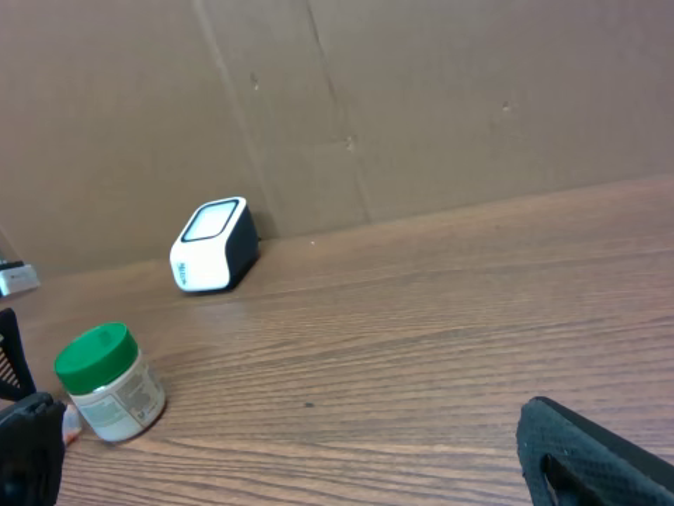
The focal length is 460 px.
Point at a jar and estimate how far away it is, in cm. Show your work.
Pixel: (104, 371)
Edges: (82, 336), (142, 431)
Apparent span = √((142 - 82)² + (431 - 336)²) = 112 px
Real span ≈ 9.8 cm
Depth = focal length × real span / apparent span = 460 × 9.8 / 112 = 40.2 cm
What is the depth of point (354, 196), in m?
0.639
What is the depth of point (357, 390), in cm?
36.2
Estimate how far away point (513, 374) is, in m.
0.324
